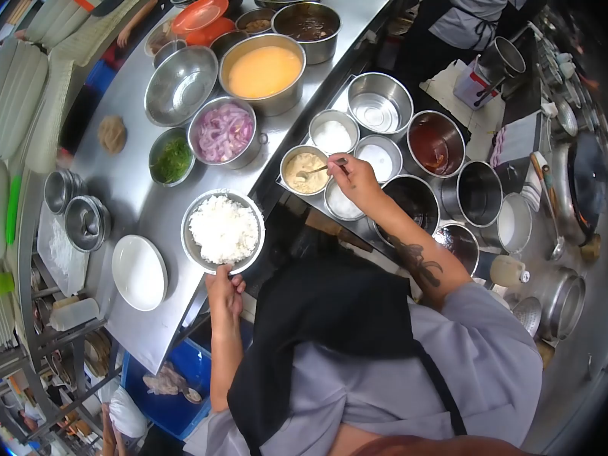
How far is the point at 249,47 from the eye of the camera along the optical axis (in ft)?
1.423

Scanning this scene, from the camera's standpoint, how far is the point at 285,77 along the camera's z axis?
47.4cm

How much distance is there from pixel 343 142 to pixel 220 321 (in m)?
0.535

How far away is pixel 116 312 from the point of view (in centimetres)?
60.4

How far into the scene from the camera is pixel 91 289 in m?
0.589

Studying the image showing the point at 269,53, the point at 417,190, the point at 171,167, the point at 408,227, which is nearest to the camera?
the point at 408,227

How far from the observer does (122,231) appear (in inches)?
22.85

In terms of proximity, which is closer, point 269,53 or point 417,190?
point 269,53

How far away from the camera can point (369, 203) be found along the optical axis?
0.401m

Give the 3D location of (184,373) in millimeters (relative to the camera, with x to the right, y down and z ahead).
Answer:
(-904, 1147, 1396)

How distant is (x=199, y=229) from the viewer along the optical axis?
454mm

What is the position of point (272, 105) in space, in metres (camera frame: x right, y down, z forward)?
(-0.074, -0.303, 0.524)

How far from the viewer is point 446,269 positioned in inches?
14.23

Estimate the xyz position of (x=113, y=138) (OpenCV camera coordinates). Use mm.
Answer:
(-609, -289, 530)

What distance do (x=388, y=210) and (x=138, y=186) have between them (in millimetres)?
667

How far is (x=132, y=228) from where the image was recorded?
0.576 m

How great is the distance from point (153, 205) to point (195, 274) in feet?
0.757

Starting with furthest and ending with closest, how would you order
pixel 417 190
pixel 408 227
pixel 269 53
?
pixel 417 190
pixel 269 53
pixel 408 227

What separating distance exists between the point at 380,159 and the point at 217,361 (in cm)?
61.8

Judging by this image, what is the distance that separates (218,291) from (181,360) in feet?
4.701

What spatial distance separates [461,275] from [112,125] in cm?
102.3
